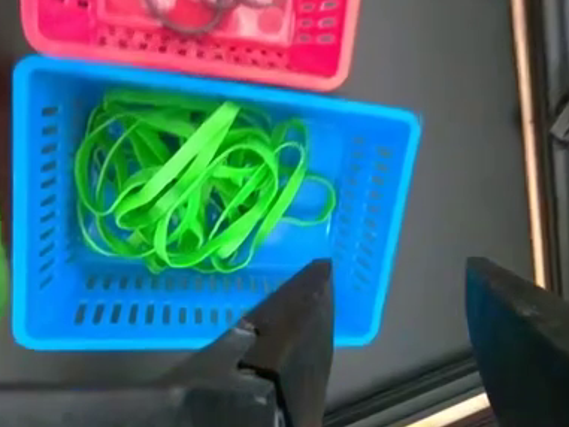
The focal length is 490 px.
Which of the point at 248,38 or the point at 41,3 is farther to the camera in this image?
the point at 248,38

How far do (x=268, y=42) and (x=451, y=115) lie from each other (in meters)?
0.11

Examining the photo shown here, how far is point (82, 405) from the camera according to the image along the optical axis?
1.46 inches

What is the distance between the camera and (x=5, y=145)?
23.4 centimetres

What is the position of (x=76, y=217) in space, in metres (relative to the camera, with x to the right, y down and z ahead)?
(-0.094, 0.002, 0.235)

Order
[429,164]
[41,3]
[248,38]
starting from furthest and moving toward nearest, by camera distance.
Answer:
[429,164], [248,38], [41,3]

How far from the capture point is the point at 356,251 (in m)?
0.25

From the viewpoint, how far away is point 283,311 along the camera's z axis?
8.0cm

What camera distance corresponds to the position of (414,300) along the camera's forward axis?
0.30 meters

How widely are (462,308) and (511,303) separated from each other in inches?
9.83

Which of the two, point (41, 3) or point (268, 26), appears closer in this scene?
point (41, 3)

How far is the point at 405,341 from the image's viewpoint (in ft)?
1.01

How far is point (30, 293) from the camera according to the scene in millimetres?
202

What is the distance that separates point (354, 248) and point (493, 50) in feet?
0.46

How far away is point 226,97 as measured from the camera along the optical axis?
0.649 ft

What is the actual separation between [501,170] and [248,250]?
0.524 feet

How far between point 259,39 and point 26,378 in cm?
20.8

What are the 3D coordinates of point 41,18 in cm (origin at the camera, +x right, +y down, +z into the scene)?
(-8.0, -6.5, 17.1)

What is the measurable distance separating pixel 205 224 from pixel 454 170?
147 millimetres

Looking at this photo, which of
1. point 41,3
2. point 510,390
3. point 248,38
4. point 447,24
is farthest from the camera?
point 447,24

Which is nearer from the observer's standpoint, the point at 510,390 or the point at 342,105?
the point at 510,390

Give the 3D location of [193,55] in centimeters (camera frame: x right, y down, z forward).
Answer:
(-3.5, -6.2, 19.5)

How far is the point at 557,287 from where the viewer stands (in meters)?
0.31
